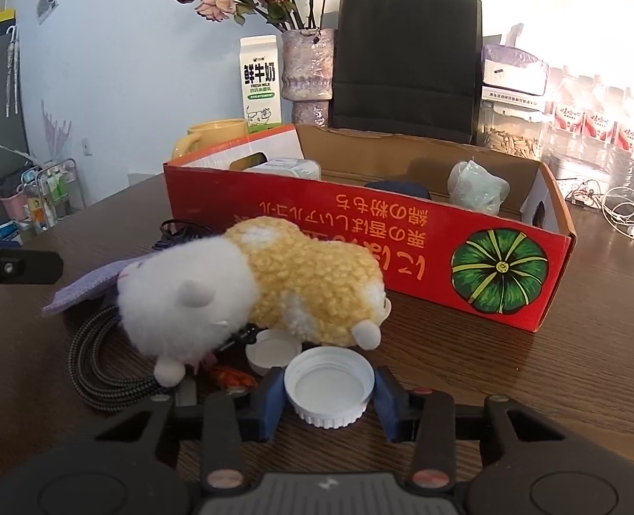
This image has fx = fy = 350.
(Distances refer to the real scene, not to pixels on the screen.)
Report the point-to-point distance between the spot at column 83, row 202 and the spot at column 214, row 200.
About 1.760 m, straight-line.
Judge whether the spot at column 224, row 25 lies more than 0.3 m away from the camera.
Yes
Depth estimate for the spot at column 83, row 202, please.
I'd say 1.564 m.
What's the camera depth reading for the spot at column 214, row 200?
About 0.278 m from the camera.
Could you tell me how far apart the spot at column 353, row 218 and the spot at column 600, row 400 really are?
Approximately 0.192 m.
